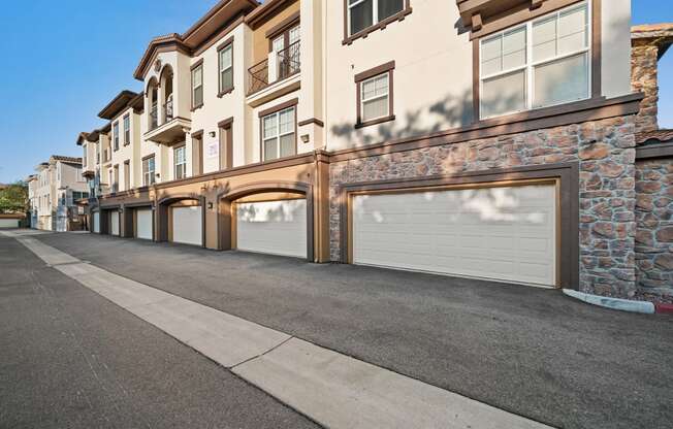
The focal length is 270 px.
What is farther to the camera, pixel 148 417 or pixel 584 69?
pixel 584 69

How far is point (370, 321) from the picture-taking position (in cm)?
419

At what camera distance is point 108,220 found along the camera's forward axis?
23.1 m

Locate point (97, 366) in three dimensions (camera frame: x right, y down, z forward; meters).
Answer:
(-2.62, 1.67, 2.96)

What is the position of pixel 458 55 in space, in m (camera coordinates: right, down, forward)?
(3.13, -4.07, 6.88)

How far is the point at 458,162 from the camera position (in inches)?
269

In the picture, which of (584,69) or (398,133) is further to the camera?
(398,133)

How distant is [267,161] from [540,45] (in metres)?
8.35

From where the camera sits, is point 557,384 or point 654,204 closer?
point 557,384

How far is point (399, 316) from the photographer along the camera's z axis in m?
4.40

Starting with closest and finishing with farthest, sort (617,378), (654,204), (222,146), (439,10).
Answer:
(617,378)
(654,204)
(439,10)
(222,146)

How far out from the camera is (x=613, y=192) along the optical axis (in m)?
5.17

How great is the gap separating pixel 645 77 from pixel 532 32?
5005mm

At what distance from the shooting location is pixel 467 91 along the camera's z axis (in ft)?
22.3

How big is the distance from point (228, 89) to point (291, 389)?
41.5 feet

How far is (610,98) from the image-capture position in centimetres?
522

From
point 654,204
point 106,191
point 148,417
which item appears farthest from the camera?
point 106,191

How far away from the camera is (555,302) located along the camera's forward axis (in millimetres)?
4977

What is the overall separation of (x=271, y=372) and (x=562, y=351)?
342cm

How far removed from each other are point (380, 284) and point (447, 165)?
11.5 feet

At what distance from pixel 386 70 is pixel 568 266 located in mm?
6747

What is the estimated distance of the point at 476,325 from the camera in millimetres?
4016

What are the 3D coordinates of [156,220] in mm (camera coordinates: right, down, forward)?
(-10400, 328, 15555)
